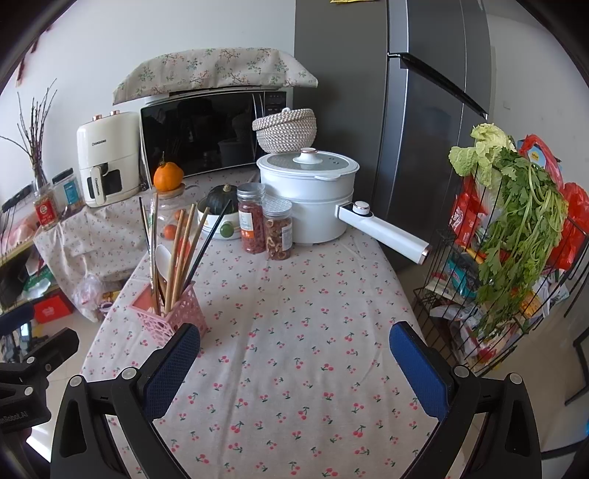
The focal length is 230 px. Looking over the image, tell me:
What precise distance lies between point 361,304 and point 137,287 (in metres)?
0.455

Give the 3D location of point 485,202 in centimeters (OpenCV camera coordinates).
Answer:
(34.1, -10.3, 29.5)

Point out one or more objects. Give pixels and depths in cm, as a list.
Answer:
- white pot [309,192]: 43.2 cm
- squash [216,198]: 50.9 cm
- basket [172,316]: 24.5 cm

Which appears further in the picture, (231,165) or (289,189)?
(231,165)

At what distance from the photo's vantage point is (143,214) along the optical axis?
285 mm

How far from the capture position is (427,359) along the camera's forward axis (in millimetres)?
72

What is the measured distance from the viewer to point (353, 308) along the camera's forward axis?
1.265ft

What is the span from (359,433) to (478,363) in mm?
328

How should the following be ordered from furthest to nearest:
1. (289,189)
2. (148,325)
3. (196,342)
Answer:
1. (289,189)
2. (148,325)
3. (196,342)

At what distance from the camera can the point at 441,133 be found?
0.566m

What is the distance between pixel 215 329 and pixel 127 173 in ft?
1.934

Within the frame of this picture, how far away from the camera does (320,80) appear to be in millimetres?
654

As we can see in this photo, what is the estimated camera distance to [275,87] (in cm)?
55.0

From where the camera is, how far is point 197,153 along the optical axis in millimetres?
573

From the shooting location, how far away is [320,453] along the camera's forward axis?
0.193 metres

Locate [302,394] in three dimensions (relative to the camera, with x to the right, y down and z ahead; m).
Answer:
(0.007, 0.178, 0.262)

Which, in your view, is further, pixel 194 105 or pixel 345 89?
pixel 345 89

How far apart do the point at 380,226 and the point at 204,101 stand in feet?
1.864
